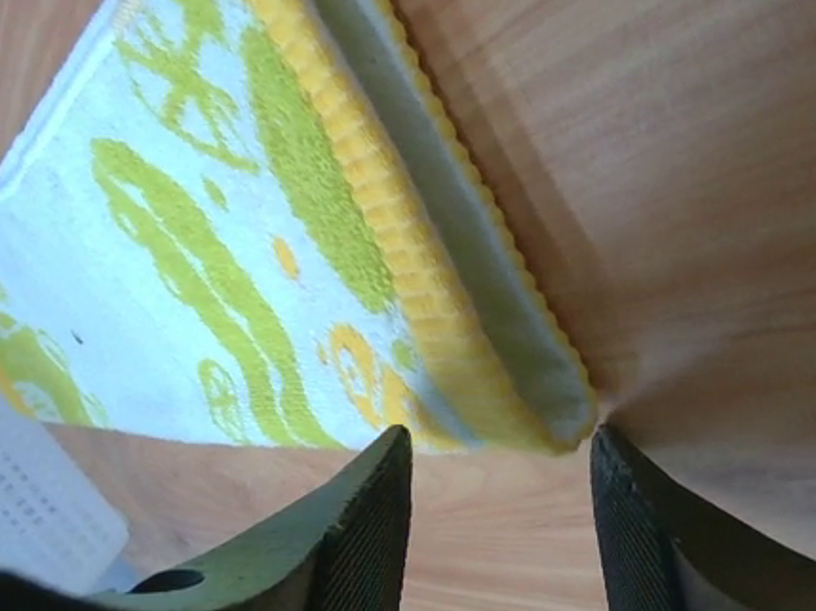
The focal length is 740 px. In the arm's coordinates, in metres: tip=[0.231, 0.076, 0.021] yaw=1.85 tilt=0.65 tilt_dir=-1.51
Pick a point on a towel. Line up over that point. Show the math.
Towel: pixel (236, 238)
Going straight down, the gripper lands at: (503, 445)
Gap right in the image ~ -0.083 m
Gap up in the image ~ 0.015 m
Image right, in the arm's axes = (cos(yaw), sin(yaw)) = (cos(1.85), sin(1.85)) = (-0.276, 0.961)
Image up, in the arm's axes = (-sin(yaw), cos(yaw)) = (-0.961, -0.276)
Move = gap right * image right + gap up * image up = -0.083 * (-0.276, 0.961) + 0.015 * (-0.961, -0.276) = (0.008, -0.084) m
Target = tip + move = (0.231, 0.076) + (0.008, -0.084) = (0.239, -0.008) m
Distance to move = sqrt(0.008**2 + (-0.084)**2) = 0.084 m
Already lined up (within 0.02 m)? 0.084 >= 0.02, so no
